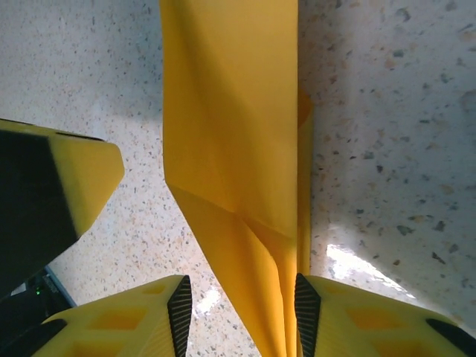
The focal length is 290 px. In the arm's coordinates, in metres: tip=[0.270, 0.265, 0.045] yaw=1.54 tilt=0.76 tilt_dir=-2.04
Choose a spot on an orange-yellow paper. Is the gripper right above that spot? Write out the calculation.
Orange-yellow paper: pixel (236, 140)
Spot straight below the gripper: (295, 257)
Offset right in the image ≈ -0.031 m
Offset up in the image ≈ 0.046 m
Image right, in the arm's axes = (cos(yaw), sin(yaw)) = (cos(1.54), sin(1.54)) = (0.031, 1.000)
Image up, in the arm's axes = (-sin(yaw), cos(yaw)) = (-1.000, 0.031)
Move = offset right · image right + offset up · image up = -0.031 · (0.031, 1.000) + 0.046 · (-1.000, 0.031) = (-0.047, -0.030) m
New position = tip + move = (0.270, 0.265) + (-0.047, -0.030) = (0.223, 0.235) m
Distance to move = √((-0.047)² + (-0.030)²) = 0.056 m
Lined up (within 0.02 m)? 0.056 ≥ 0.02, so no
